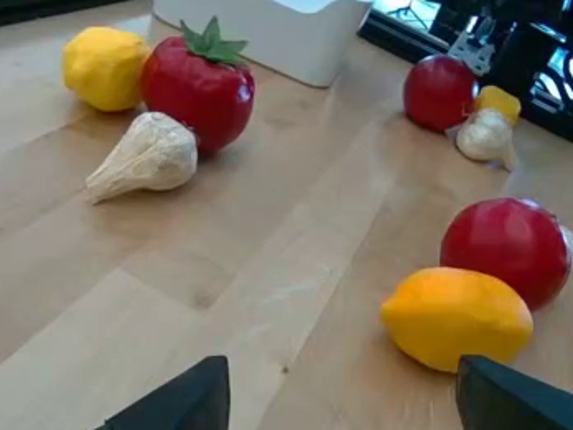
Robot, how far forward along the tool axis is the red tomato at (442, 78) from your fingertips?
42.4 cm.
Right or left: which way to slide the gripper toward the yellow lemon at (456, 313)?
Right.
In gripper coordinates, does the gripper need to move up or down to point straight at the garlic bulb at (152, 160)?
Up.
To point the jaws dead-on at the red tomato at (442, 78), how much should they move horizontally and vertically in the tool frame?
Right by 12.2 cm, then up by 7.6 cm.
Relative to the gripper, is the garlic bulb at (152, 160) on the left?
Yes.
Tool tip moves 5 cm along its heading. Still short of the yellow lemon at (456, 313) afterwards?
Yes.
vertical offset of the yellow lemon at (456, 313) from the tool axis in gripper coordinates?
Down by 3.5 cm.
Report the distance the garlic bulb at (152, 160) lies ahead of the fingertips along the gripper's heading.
18.6 cm.
